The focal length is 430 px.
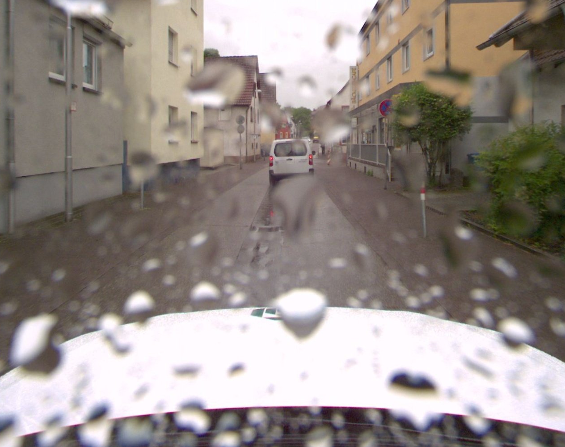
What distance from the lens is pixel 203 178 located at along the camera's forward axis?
19127 millimetres

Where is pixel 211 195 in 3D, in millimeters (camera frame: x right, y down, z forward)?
(-2221, -905, 13315)

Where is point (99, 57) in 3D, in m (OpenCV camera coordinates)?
(-4.76, -4.21, 10.57)

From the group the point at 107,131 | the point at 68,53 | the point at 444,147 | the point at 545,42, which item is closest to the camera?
the point at 545,42

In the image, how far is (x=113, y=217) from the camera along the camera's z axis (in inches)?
355

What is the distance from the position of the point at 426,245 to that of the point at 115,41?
9.73 meters

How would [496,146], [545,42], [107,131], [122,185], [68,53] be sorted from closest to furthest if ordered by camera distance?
1. [496,146]
2. [545,42]
3. [68,53]
4. [107,131]
5. [122,185]

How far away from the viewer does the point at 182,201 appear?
11615 mm

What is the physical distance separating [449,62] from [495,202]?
864cm

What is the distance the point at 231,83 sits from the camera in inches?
1500

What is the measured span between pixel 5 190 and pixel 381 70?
20959mm

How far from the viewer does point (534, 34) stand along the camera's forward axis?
297 inches

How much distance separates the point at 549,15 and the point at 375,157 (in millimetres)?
13297

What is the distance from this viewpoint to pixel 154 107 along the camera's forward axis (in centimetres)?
1340

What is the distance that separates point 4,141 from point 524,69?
1289cm

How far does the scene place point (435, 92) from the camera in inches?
467

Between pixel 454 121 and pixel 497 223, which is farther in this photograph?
pixel 454 121

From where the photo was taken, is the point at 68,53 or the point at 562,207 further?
the point at 68,53

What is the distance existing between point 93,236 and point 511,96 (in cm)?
1263

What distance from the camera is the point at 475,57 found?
43.4ft

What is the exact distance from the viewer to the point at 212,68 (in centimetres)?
3924

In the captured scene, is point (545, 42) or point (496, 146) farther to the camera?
point (545, 42)

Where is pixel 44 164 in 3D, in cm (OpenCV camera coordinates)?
(-464, -115, 832)
